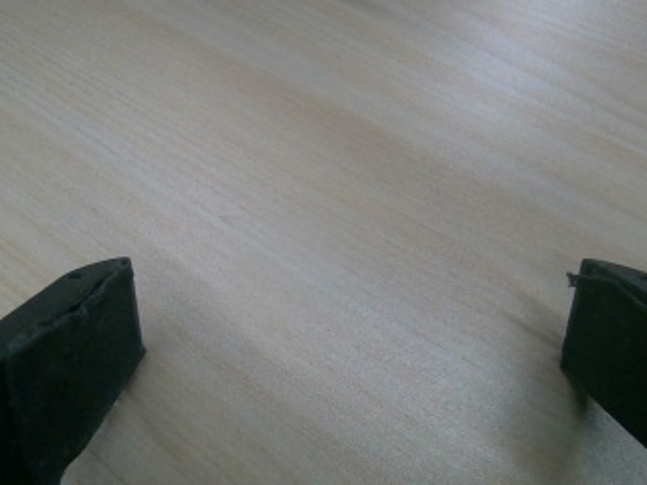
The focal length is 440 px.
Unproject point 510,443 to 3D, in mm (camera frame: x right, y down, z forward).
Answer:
(39, 42, 92)

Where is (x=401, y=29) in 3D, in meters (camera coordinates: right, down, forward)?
(0.026, -0.072, 0.148)

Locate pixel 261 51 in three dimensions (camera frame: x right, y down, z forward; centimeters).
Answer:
(-2.0, -6.2, 14.1)

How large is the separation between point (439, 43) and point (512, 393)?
109 millimetres

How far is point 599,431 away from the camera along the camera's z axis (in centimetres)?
9.3

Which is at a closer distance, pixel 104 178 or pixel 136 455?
pixel 136 455

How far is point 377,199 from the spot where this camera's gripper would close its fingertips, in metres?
0.020

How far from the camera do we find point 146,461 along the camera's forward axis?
88mm

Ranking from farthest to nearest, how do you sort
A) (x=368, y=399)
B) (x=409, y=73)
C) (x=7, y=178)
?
(x=409, y=73) > (x=7, y=178) > (x=368, y=399)

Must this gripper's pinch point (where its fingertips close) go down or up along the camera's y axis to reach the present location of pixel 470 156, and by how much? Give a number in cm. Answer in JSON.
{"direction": "up", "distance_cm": 3.1}

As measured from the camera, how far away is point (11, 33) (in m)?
0.142

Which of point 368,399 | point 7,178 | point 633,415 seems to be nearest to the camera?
point 633,415

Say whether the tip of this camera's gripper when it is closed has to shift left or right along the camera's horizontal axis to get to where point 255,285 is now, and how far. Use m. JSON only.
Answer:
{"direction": "left", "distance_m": 0.022}

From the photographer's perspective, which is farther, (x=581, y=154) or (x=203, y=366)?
(x=581, y=154)

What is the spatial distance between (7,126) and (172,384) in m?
0.093

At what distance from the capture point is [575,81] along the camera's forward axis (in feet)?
0.455

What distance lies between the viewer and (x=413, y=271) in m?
0.108

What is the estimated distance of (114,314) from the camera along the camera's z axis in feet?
0.242

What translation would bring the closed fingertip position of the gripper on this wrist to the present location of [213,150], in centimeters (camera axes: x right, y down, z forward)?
(-3.7, -3.2, 1.0)

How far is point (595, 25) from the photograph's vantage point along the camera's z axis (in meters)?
0.151

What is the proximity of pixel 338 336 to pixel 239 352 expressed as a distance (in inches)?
0.89

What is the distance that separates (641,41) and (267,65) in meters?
0.124

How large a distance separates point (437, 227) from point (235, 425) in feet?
0.222

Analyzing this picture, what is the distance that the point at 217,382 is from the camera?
3.75 inches

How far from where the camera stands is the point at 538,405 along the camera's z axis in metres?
0.095

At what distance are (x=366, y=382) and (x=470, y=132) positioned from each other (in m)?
0.078
